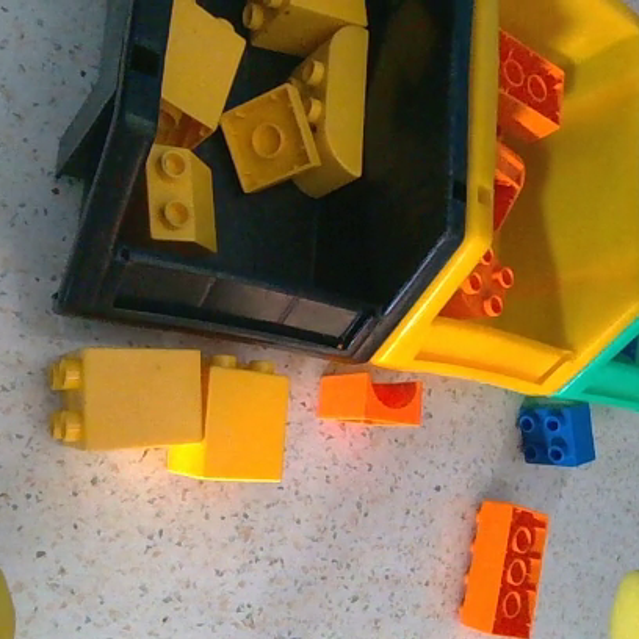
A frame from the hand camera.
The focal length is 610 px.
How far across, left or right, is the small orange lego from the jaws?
right by 1.0 inches

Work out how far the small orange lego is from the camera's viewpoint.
9.6 inches

